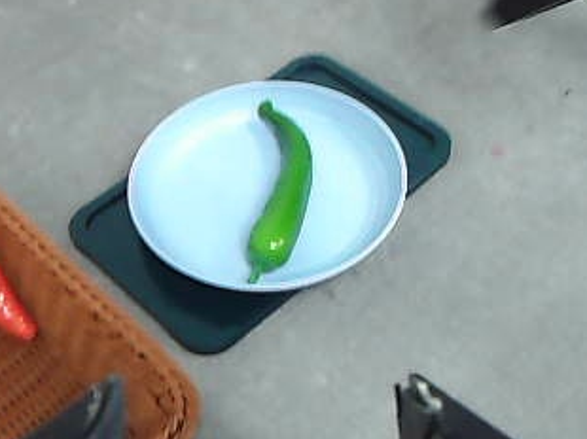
If the right half of the photo were blacked out, could you still see the part of the blue plate located at (205,169)?
Answer: yes
If I add a logo on one half, which half keeps it off the part of the blue plate located at (205,169), left or right?
Answer: right
